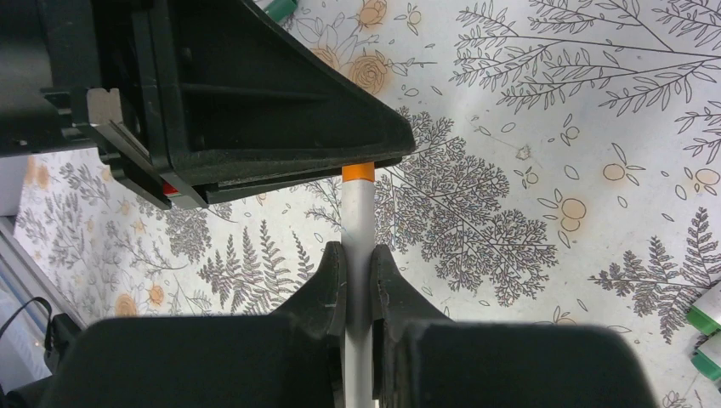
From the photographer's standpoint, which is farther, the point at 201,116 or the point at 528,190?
the point at 528,190

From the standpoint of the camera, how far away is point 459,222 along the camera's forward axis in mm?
207

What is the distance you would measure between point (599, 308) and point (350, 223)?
0.133 metres

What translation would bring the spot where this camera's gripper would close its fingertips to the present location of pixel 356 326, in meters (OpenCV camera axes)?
(-0.001, 0.019, -0.034)

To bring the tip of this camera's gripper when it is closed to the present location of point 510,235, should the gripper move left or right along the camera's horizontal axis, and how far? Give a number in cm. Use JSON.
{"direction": "right", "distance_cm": 7.9}

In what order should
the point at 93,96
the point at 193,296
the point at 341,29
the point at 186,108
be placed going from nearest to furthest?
the point at 93,96
the point at 186,108
the point at 341,29
the point at 193,296

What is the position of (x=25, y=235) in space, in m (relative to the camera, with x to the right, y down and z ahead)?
(-0.431, 0.034, 0.463)

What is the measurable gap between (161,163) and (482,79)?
166 millimetres

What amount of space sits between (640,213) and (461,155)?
89 mm

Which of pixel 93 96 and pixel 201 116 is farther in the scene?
pixel 201 116

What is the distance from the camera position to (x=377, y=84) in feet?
0.751

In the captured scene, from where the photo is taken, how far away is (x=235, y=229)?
288 mm

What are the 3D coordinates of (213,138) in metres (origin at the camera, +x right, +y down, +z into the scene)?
(-0.048, -0.022, 0.116)

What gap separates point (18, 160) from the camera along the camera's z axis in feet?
1.564

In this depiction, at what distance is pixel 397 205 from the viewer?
224 millimetres

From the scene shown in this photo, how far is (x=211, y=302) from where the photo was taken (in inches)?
11.97

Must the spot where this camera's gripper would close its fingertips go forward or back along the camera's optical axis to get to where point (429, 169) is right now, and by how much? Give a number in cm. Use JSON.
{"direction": "forward", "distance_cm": 6.5}

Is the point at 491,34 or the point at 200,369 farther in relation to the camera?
the point at 491,34

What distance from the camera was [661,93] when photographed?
0.536 feet

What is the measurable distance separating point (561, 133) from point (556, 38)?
0.048 metres

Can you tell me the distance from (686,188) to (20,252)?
667 millimetres

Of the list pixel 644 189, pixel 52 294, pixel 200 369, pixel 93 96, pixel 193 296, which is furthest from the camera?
pixel 52 294

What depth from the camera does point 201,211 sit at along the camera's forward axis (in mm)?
307

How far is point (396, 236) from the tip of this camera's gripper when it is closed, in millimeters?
79

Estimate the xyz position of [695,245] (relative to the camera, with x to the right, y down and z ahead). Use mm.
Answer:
(145, 16, 159)

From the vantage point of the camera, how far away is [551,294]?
18.6 centimetres

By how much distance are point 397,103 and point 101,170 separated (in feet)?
1.089
